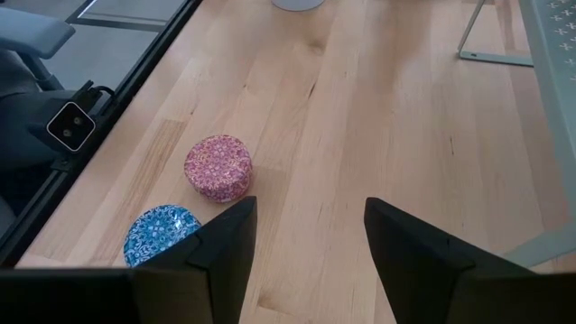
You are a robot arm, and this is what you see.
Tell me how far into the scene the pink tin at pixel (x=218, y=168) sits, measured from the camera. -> approx. 271 mm
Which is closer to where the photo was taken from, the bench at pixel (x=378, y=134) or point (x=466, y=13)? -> the bench at pixel (x=378, y=134)
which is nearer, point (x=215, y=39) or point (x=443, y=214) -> point (x=443, y=214)
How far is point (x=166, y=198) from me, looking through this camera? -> approx. 301 mm
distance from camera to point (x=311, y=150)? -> approx. 320 mm
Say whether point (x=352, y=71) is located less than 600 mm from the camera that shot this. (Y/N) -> Y
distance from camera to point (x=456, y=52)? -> approx. 390 mm
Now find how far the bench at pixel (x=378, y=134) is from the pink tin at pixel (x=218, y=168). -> approx. 177 mm
